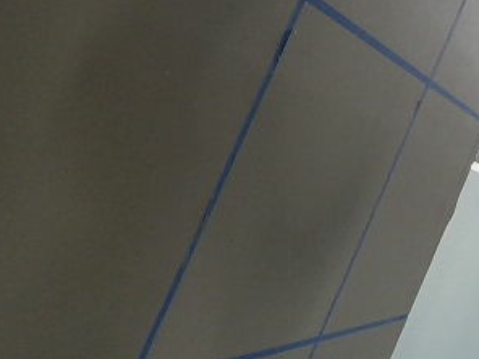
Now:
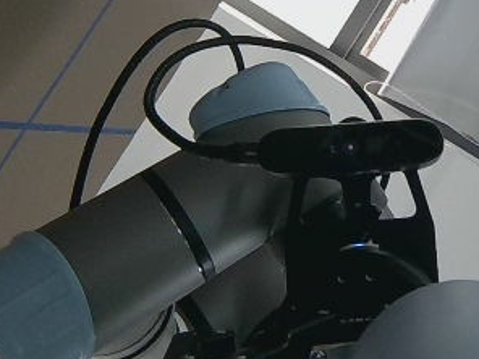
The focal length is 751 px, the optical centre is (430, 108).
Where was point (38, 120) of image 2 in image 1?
[326, 331]
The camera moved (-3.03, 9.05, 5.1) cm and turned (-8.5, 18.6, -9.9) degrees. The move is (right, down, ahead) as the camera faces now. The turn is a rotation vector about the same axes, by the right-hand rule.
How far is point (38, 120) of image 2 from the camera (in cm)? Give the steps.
In image 1: (326, 331)
Lens distortion: small
With the camera's turn undone = (326, 331) rotated by (8.5, -18.6, 9.9) degrees = (33, 187)
Parallax in y = 187 - 120 = 67 px
Pixels from centre = 187 - 108 = 79 px
Depth = (focal length * move down - pixels from centre * move ahead) / parallax = (751 * 9.05 - 79 * 5.1) / 67 = (6796.55 - 402.9) / 67 = 6393.65 / 67 = 95.4 cm
